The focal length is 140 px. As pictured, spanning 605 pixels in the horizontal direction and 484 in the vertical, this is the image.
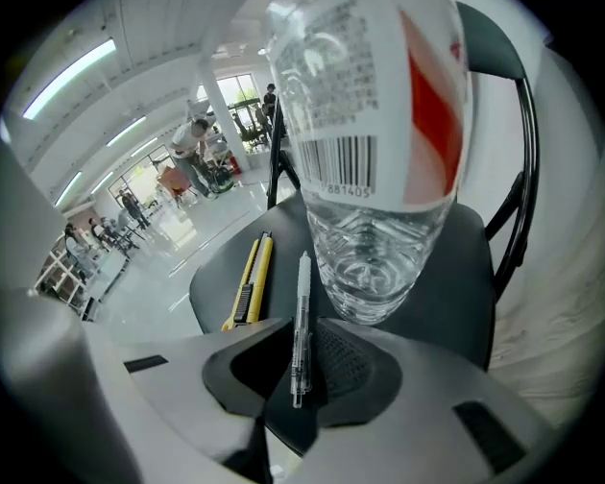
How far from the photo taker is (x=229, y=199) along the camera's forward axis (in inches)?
70.21

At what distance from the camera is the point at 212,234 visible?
4.128ft

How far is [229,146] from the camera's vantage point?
2.349 m

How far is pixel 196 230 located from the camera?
143.6 centimetres

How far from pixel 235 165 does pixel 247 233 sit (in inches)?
123.81

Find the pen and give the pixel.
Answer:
(300, 322)

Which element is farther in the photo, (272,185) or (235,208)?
(235,208)

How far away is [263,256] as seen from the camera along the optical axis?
185 millimetres

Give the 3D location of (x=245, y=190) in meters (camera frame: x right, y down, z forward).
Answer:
(-0.767, -0.692, 1.813)

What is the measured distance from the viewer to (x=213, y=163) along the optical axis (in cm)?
246.4

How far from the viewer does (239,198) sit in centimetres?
167.7

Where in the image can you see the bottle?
(372,139)

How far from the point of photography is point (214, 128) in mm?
2221

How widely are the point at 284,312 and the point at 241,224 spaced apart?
123.9 cm

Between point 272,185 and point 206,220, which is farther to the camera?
point 206,220

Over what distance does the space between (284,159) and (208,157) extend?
3155 mm

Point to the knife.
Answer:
[249, 282]

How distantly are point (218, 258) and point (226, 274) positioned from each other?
0.150 ft

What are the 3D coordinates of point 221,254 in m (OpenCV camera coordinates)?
(-0.140, 0.020, 0.231)

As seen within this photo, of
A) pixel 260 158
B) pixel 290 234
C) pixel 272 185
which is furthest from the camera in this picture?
pixel 260 158
